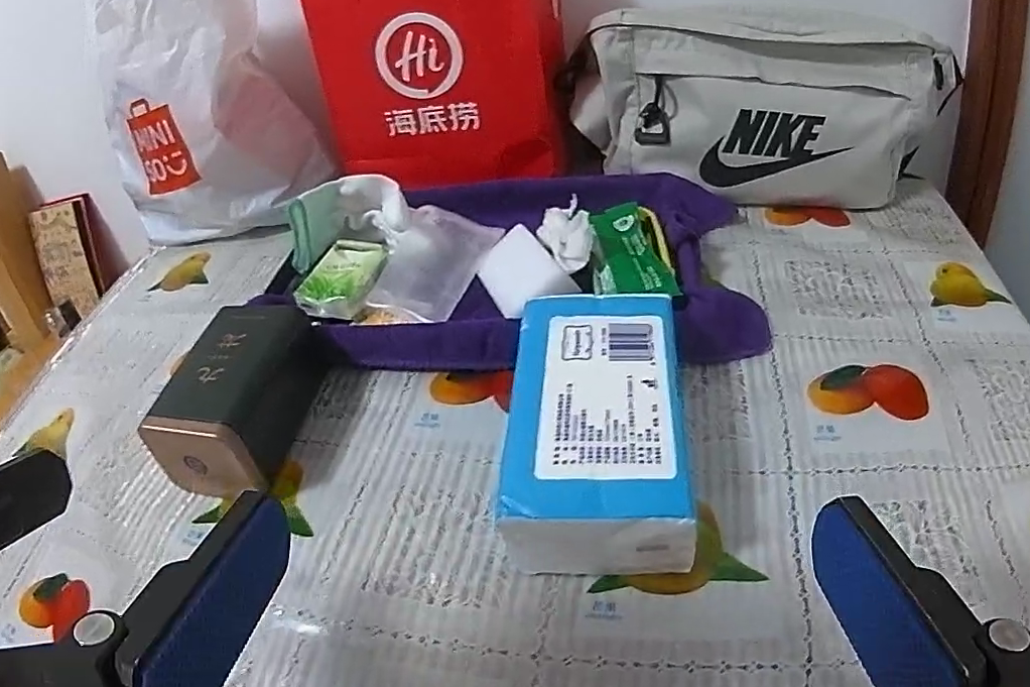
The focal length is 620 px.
As seen in the photo, which lies farther from the camera: the red paper bag located at (435, 31) or the tissue pack located at (592, 496)?
=> Seen from the camera, of the red paper bag located at (435, 31) and the tissue pack located at (592, 496) the further one is the red paper bag.
I need the width of the tissue pack located at (592, 496). Give it in cm.
=> A gripper closing on the tissue pack located at (592, 496) needs an opening of about 8.6 centimeters.
From this vantage point, how far off is the green packet located at (626, 264) (cm)?
=> In camera coordinates, the green packet located at (626, 264) has a depth of 42.2 centimeters.
